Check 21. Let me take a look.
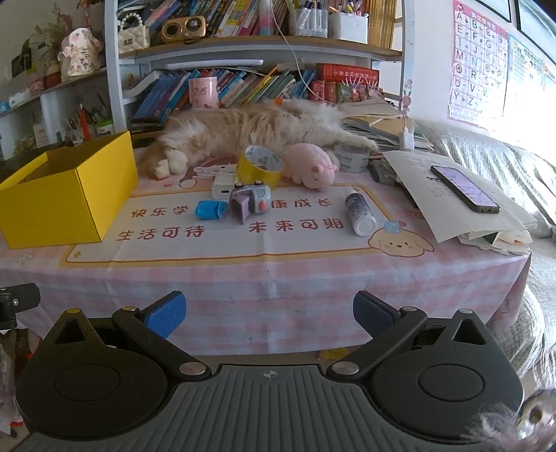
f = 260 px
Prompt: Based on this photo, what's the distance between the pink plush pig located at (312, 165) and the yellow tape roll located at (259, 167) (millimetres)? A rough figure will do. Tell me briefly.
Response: Just about 92 mm.

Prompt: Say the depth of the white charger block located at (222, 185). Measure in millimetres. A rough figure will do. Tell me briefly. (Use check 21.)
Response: 413 mm from the camera.

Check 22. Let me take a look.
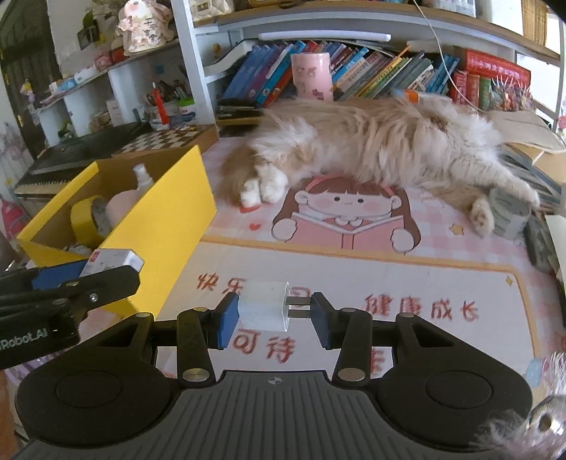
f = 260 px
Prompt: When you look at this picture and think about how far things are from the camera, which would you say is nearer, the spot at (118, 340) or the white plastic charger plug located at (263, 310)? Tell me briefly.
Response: The spot at (118, 340), by the look of it.

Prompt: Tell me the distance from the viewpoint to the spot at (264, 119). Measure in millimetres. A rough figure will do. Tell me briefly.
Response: 453 mm, roughly.

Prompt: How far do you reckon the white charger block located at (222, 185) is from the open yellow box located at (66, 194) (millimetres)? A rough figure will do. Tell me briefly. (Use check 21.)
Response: Best guess: 246 mm.

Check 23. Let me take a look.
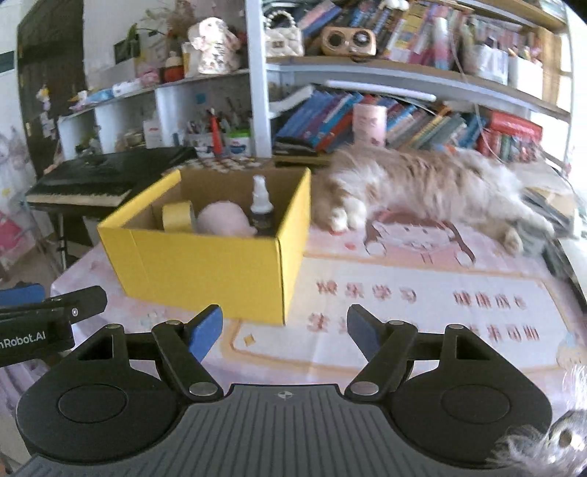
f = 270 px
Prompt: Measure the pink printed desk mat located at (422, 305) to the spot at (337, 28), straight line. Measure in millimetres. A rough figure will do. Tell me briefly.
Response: Straight line: 650 mm.

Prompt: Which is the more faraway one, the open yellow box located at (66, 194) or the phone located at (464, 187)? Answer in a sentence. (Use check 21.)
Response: I'd go with the phone.

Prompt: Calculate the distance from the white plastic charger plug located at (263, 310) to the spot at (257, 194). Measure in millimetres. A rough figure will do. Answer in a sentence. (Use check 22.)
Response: They're about 281 mm apart.

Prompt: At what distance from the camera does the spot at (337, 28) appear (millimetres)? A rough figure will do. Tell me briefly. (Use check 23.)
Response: Close to 517 mm.

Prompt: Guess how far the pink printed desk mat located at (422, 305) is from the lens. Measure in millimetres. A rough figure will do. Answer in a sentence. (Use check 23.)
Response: It's 313 mm away.

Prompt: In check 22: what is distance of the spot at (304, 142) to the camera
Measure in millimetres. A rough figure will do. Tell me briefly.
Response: 412 mm from the camera.

